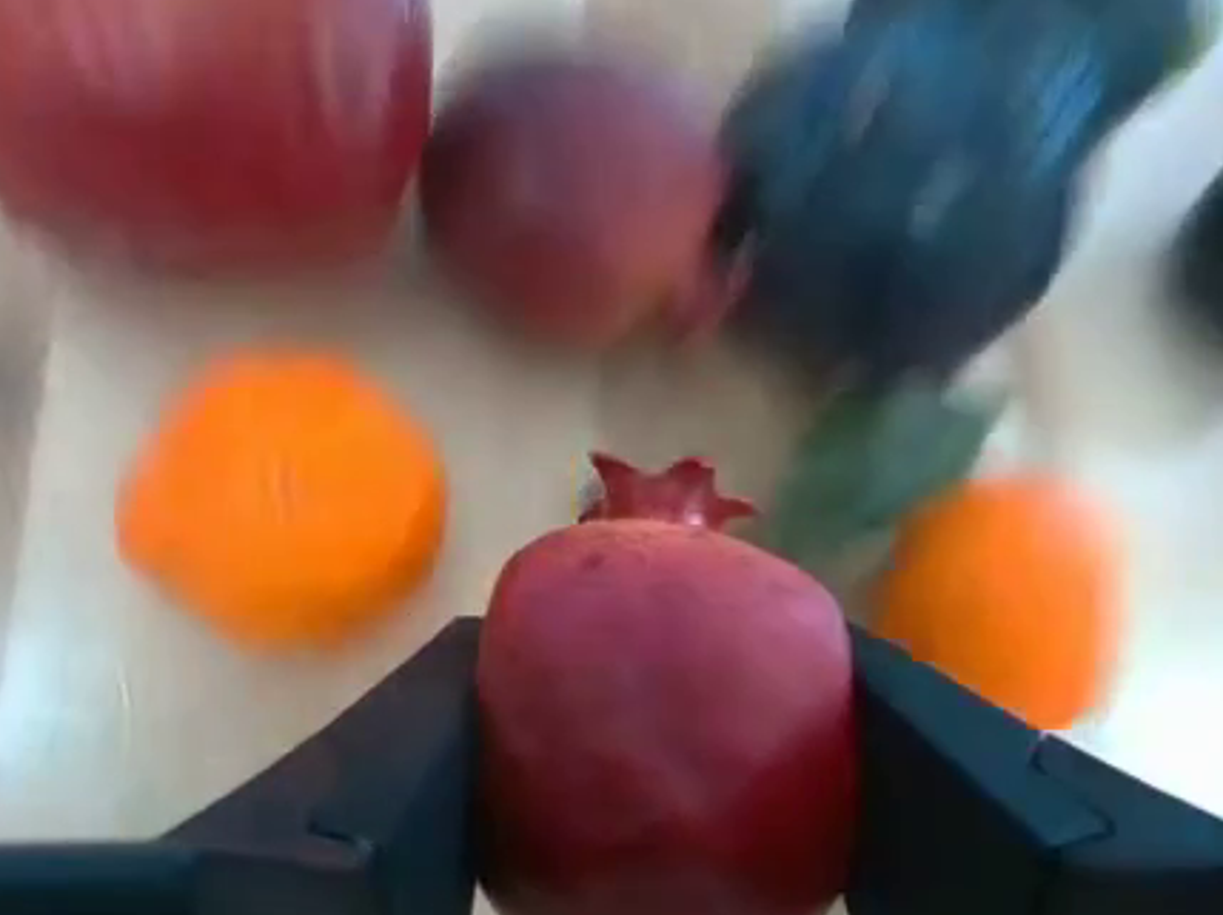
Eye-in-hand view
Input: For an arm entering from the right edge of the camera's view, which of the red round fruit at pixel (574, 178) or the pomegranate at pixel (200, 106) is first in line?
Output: The red round fruit
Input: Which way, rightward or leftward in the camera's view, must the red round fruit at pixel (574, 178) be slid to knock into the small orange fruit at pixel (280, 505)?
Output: Leftward
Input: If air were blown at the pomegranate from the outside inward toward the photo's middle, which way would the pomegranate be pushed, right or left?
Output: Right
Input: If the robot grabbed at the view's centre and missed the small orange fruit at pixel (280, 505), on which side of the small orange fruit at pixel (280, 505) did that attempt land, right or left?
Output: Right
